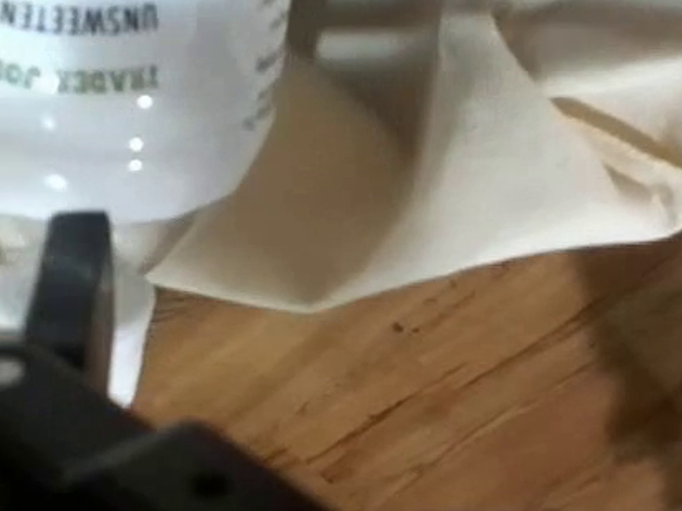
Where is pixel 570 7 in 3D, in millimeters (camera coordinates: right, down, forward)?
(48, -52, 257)

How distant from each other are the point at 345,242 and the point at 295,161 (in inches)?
0.91

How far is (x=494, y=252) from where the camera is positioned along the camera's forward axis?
0.24m

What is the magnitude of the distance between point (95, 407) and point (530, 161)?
0.15 m

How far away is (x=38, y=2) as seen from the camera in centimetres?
17.7

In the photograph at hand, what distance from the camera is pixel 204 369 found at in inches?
50.40

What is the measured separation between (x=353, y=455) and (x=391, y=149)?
45.87 inches

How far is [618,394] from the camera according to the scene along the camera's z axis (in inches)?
55.35

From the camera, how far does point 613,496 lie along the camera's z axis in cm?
151.2

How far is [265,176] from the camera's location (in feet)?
0.84

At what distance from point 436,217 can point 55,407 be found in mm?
144

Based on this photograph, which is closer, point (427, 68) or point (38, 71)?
point (38, 71)

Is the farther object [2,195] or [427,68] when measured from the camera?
[427,68]

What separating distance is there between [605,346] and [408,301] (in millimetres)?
235

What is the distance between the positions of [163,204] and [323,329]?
1076 millimetres

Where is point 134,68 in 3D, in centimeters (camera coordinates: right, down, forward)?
(-3.2, -2.9, 18.5)

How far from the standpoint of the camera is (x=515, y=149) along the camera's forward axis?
0.25 metres

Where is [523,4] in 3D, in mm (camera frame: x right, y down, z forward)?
(39, -55, 264)

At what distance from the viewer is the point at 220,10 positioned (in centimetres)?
18.7

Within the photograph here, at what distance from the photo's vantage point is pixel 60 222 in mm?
146
